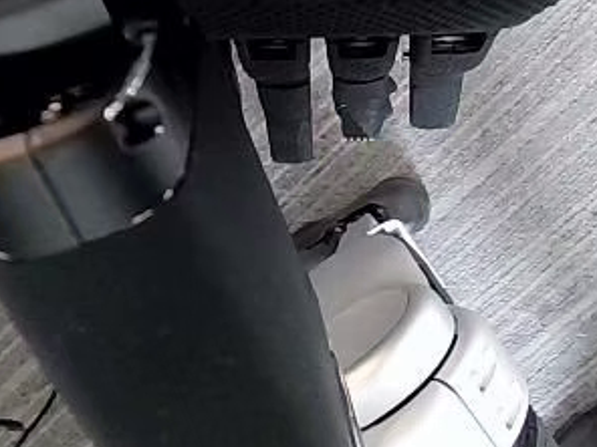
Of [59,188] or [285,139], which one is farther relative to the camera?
[285,139]

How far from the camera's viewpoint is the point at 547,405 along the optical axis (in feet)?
1.937

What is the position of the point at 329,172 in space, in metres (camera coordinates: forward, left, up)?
(0.568, -0.028, 0.048)

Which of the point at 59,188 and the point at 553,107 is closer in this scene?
the point at 59,188

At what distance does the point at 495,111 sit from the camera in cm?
55.0

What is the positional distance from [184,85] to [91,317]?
2.7 cm

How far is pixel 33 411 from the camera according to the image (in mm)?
609

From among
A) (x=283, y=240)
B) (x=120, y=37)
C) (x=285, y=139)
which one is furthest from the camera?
(x=285, y=139)

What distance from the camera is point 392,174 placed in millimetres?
567

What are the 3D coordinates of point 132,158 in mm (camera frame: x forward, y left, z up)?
(59, 17, 6)

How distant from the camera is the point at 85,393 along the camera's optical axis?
73 mm

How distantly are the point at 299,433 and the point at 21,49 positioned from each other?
0.061 metres

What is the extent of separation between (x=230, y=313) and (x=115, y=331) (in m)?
0.013

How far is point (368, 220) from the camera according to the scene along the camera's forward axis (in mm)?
528

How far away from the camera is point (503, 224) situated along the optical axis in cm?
56.4

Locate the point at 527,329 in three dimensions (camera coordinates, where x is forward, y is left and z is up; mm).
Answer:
(579, -213, -99)

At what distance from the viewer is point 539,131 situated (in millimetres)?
551

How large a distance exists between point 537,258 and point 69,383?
0.554m

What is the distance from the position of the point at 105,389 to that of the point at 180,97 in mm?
36

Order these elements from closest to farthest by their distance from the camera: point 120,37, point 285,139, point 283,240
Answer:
point 120,37
point 283,240
point 285,139

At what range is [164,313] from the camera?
6.9 cm

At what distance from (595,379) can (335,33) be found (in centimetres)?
60.3

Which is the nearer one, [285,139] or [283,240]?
[283,240]
